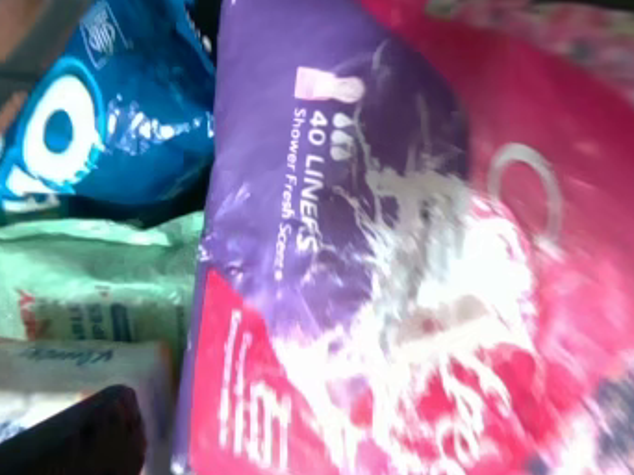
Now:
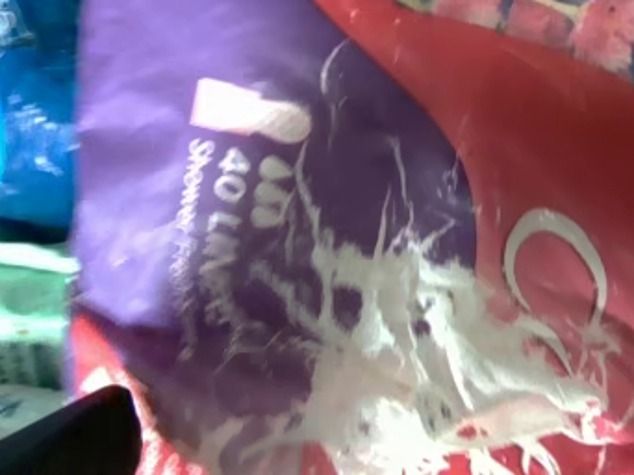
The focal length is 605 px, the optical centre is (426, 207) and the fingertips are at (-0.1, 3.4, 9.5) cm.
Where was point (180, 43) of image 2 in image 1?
[285, 47]
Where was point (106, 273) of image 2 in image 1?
[233, 209]
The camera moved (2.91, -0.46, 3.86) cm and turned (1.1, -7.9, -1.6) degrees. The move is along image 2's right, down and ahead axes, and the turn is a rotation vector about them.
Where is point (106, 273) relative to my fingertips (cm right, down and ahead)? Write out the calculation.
Match in image 1: (233, 209)
Lens distortion: small
With the camera's turn undone = (233, 209) rotated by (-1.1, 7.9, 1.6) degrees = (321, 216)
Shift in x = 321 − 106 = 215 px
Pixels from centre = 321 − 426 = -105 px
Depth = (focal length × move right − pixels from centre × move ahead) / shift = (605 × 2.91 − (-105) × 3.86) / 215 = (1760.55 − (-405.3)) / 215 = 2165.85 / 215 = 10.1 cm
Right of the camera = (x − centre x) × depth / focal length = (106 − 426) × 10.1 / 605 = -5.3 cm
Down from the camera = (y − centre y) × depth / focal length = (273 − 207) × 10.1 / 605 = 1.1 cm
Offset = (right, down, depth) − fingertips = (-5.3, 1.1, 10.1) − (-0.1, 3.4, 9.5) = (-5.2, -2.3, 0.6) cm
Would the fingertips close on that exact spot? no
